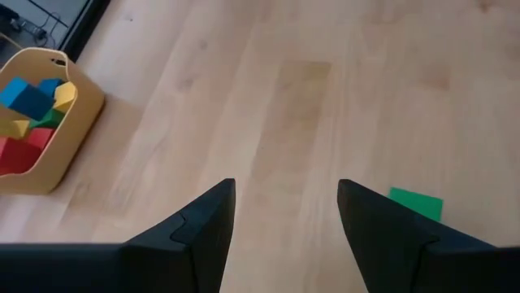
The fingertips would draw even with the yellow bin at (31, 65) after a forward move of 216 millimeters.
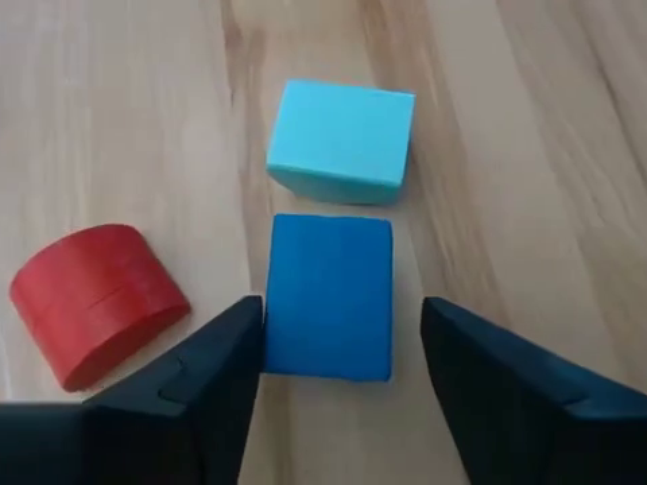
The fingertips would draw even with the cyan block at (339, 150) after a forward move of 21 millimeters.
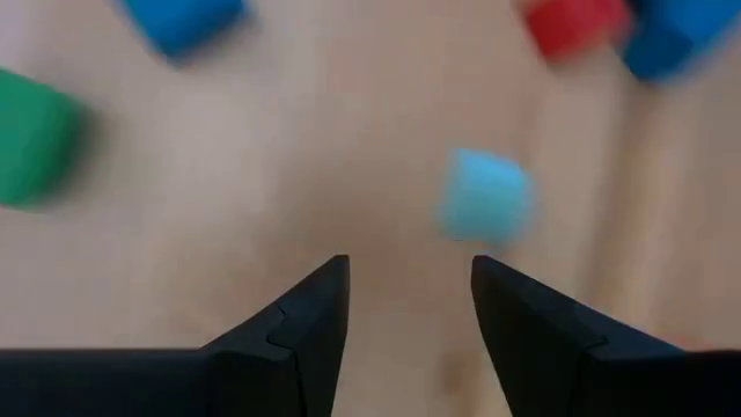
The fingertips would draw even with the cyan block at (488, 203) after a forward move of 41 millimeters.
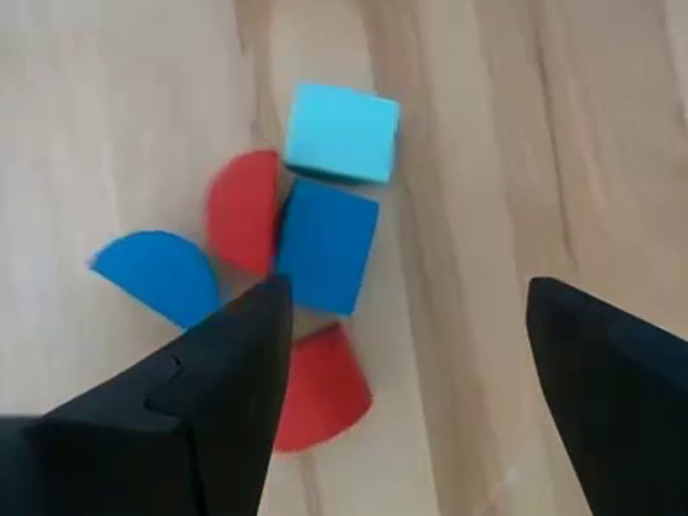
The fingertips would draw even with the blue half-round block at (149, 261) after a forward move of 51 millimeters.
